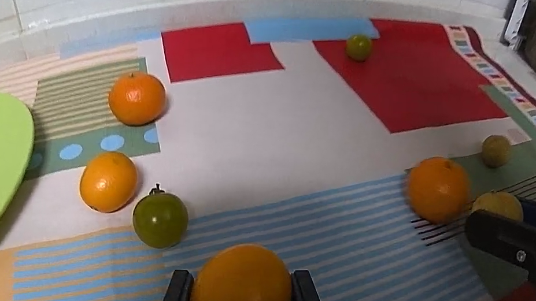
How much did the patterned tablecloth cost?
I can't tell the tablecloth's price from a photo.
Find the true width of the dark green fruit seen at (161, 220).
roughly 2.8 centimeters
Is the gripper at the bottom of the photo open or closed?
Open, around an orange fruit
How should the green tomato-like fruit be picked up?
Gently, without squeezing hard
